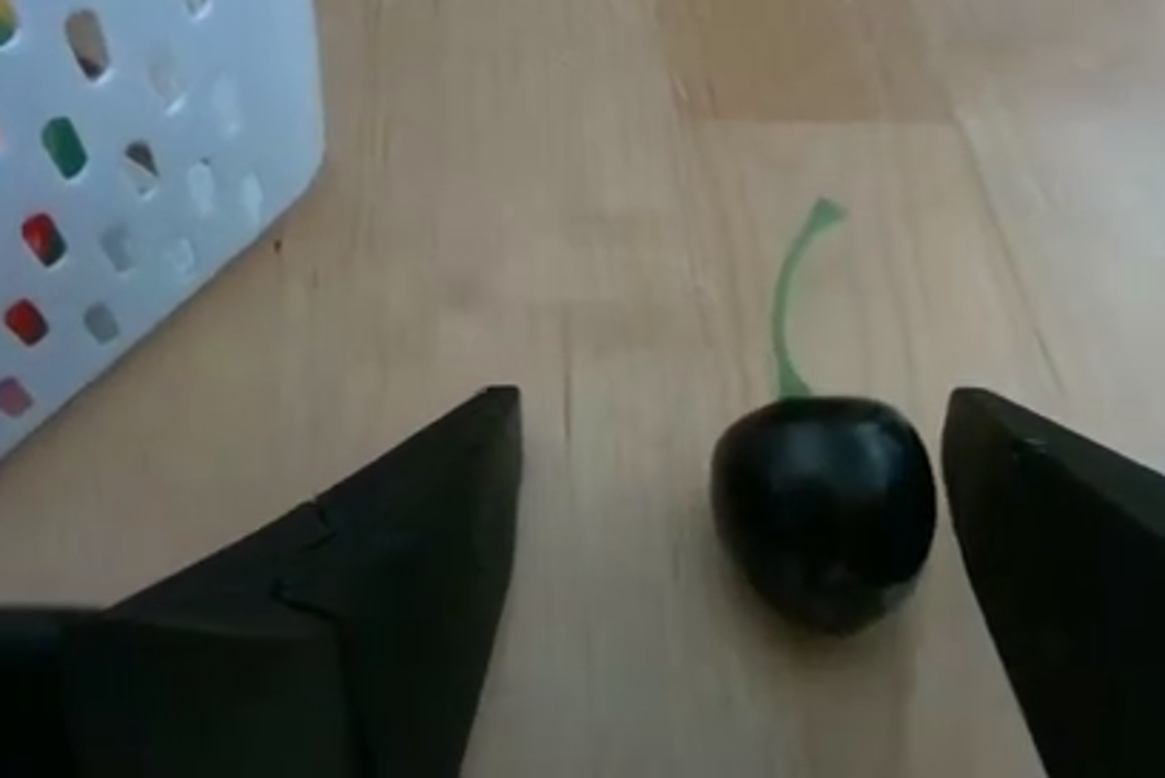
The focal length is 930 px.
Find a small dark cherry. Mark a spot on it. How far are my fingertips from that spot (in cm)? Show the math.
Where the fingertips would meet: pixel (717, 439), depth ≈ 11.0 cm
Small dark cherry: pixel (824, 502), depth ≈ 8.4 cm
Forward = object depth − fingertip depth = 8.4 − 11.0 = -2.6 cm
Right of the fingertips ≈ 0.7 cm
Down from the fingertips ≈ 0.1 cm
Total distance = √(forward² + right² + down²) = √((-2.6)² + 0.7² + 0.1²) = 2.7 cm
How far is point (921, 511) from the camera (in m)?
0.087
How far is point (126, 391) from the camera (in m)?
0.096
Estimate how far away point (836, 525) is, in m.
0.084
